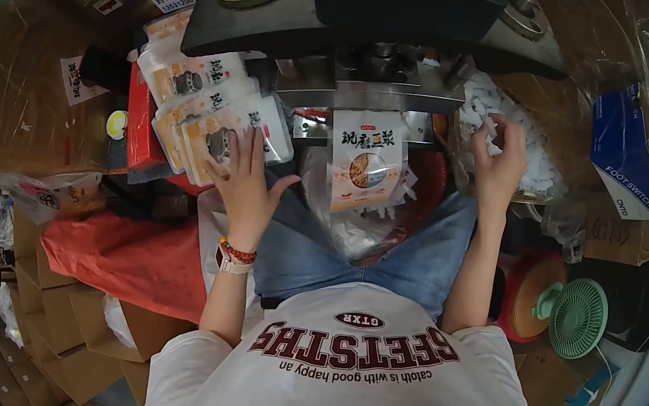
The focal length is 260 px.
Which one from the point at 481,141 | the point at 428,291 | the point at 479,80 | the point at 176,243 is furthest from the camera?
the point at 176,243

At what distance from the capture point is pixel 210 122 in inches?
14.55

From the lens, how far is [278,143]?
14.93 inches

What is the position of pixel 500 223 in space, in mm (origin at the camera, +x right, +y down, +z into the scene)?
(223, 26, 267)

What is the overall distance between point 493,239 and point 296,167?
464 millimetres

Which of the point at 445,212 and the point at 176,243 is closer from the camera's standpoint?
the point at 445,212

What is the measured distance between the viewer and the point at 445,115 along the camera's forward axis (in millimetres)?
364

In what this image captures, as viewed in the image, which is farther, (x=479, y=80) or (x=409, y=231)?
(x=409, y=231)

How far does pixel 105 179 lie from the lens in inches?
30.95

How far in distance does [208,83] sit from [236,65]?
0.056 m

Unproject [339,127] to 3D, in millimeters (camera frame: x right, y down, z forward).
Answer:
(20, -101, 334)

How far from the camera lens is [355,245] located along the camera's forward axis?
55.1cm

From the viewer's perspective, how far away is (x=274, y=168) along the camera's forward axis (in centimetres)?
60.2

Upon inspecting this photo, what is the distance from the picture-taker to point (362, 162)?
1.090ft

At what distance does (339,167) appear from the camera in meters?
0.337

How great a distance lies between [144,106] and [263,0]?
373mm

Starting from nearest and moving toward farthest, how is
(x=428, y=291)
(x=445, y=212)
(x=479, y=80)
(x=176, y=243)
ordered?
1. (x=479, y=80)
2. (x=428, y=291)
3. (x=445, y=212)
4. (x=176, y=243)

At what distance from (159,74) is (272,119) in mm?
220

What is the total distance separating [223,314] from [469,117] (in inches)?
18.81

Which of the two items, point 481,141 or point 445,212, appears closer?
point 481,141

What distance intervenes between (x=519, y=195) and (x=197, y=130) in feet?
1.689

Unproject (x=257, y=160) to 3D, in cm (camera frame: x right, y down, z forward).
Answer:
(-9.6, -6.0, 35.6)

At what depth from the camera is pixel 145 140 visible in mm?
343
